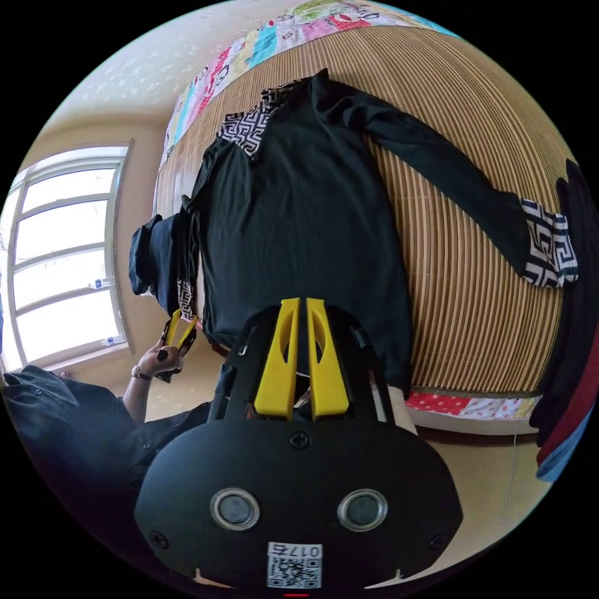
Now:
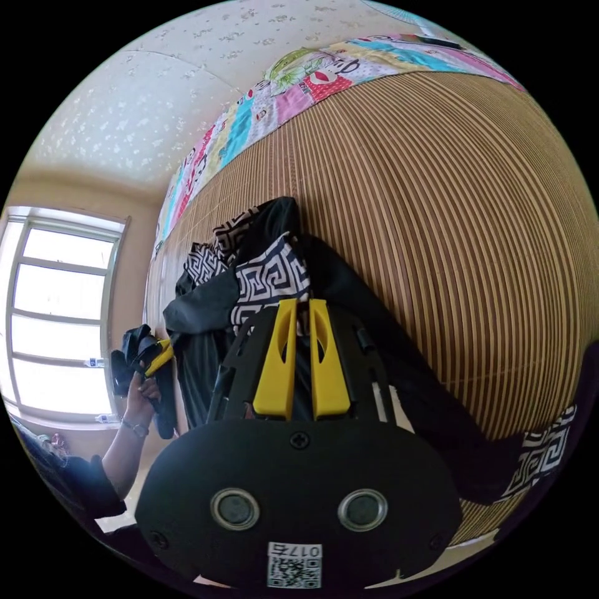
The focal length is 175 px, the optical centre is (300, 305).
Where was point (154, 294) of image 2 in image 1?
[166, 190]
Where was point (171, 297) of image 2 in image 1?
[191, 172]
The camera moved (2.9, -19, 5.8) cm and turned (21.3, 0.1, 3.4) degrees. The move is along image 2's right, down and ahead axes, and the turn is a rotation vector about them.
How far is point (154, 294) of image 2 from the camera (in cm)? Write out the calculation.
Same point in image 1: (166, 190)
Lens distortion: too large to triangulate
Estimated depth ≈ 59.9 cm
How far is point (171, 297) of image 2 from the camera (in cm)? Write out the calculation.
Same point in image 1: (191, 172)
Lens distortion: too large to triangulate
Estimated depth ≈ 42.7 cm
